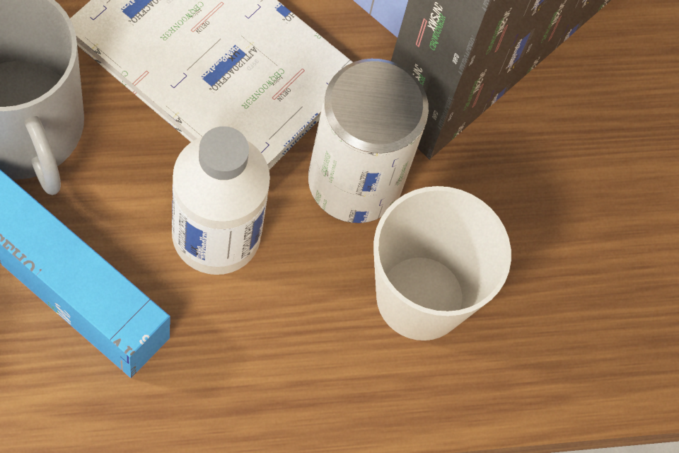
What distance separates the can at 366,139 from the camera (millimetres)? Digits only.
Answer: 966
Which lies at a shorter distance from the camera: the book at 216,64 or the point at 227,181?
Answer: point at 227,181
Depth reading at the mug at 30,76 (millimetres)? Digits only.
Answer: 1089
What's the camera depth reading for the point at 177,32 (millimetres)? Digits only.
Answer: 1103
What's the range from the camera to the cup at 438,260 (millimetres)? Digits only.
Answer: 1067
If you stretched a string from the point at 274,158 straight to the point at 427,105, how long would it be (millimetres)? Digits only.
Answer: 145
